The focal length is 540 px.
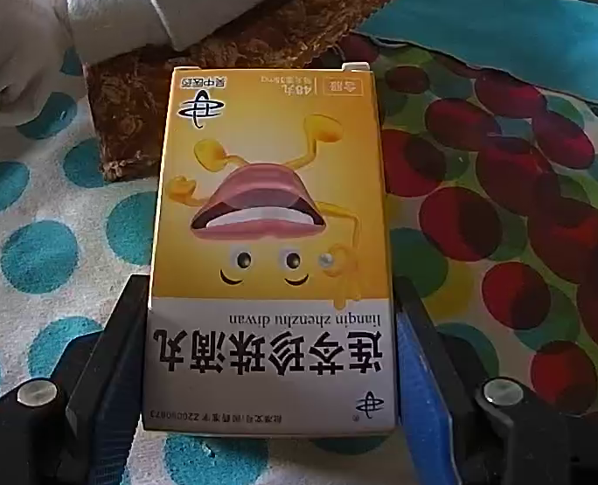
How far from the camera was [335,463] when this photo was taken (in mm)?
116

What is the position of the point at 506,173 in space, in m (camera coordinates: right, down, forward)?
(0.069, -0.021, 0.169)

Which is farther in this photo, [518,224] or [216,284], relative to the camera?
[518,224]

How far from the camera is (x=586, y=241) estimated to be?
15.6cm

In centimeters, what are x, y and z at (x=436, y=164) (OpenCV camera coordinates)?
(4.5, -2.4, 16.9)

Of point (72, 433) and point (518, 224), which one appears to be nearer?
point (72, 433)

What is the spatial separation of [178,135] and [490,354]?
9.6 centimetres

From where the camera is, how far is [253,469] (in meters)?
0.114

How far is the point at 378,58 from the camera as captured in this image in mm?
197

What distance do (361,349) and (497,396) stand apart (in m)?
0.031

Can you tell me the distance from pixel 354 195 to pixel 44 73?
0.352ft

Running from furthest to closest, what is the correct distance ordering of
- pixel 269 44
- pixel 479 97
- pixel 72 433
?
pixel 479 97 → pixel 269 44 → pixel 72 433

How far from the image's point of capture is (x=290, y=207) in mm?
112

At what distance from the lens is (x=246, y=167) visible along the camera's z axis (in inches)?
4.52

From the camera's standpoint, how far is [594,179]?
0.171 m

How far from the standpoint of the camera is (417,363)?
9.4 cm

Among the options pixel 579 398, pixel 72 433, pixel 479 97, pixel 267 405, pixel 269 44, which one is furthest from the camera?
pixel 479 97

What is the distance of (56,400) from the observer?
76 millimetres

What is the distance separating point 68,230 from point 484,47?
0.177 metres

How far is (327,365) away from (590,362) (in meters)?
0.083

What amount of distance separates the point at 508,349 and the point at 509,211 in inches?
1.84

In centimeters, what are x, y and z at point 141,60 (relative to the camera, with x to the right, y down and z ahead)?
(-4.8, -5.5, 15.3)
